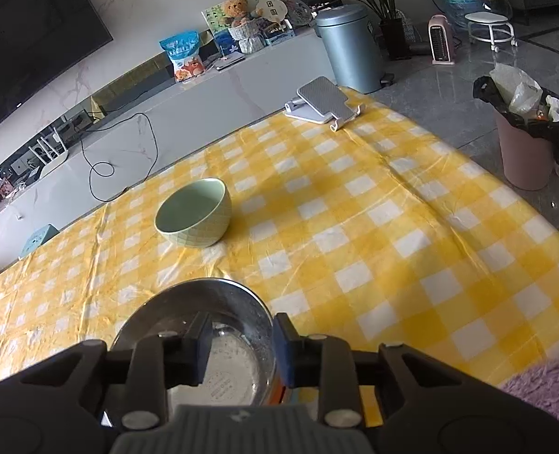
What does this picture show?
It shows a green cup, a large dark-rimmed bowl and a folding stand on a yellow checked cloth, with black gripper parts at the bottom edge.
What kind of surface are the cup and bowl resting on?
They are on a surface covered with a yellow and white checked cloth.
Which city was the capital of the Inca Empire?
Cusco
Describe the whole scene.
A yellow and white checked cloth covers a surface holding a pale green cup, a dark-rimmed bowl and a grey folding stand. Behind it is a light-coloured unit with a blue and white bag, a black cable and assorted small items, plus a grey-blue bin with a lid. On the right, a pinkish bin with a black liner stands on a grey floor, and black gripper parts cover the bottom of the view.
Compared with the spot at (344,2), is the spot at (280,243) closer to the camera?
yes
